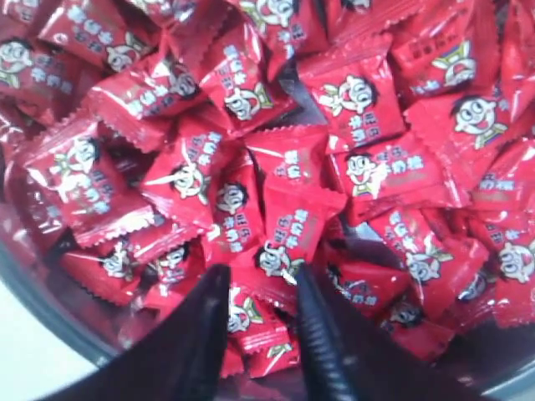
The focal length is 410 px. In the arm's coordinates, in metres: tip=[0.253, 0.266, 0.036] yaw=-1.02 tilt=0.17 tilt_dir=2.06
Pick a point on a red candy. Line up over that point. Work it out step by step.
Red candy: at (348, 79)
Spot straight below the gripper: (273, 261)
Offset right in the picture ≈ 0.020 m
Offset up in the picture ≈ 0.058 m
Picture right, in the arm's axes = (cos(yaw), sin(yaw)) = (cos(-1.02), sin(-1.02)) = (0.523, -0.852)
Picture up, in the arm's axes = (-sin(yaw), cos(yaw)) = (0.852, 0.523)
Move = offset right · picture right + offset up · picture up = 0.020 · (0.523, -0.852) + 0.058 · (0.852, 0.523) = (0.060, 0.013) m
Target = tip + move = (0.253, 0.266) + (0.060, 0.013) = (0.313, 0.279) m
Distance to move = √(0.060² + 0.013²) = 0.061 m
Already lined up (within 0.02 m)? 0.061 ≥ 0.02, so no
